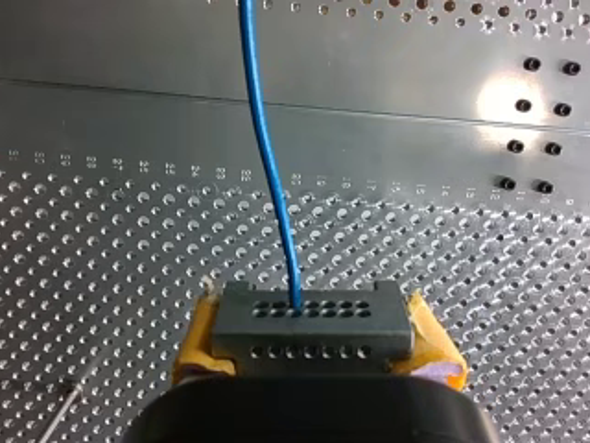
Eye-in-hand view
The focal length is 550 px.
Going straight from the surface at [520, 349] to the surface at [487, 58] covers 24.9cm.
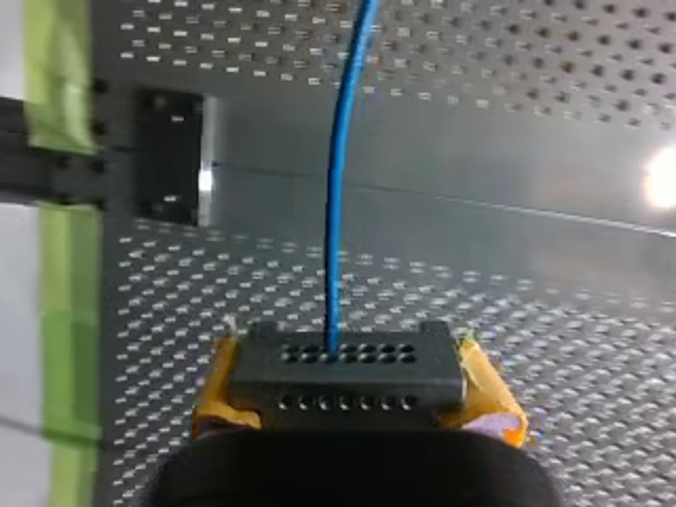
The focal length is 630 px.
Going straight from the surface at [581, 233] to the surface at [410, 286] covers 12.9cm.
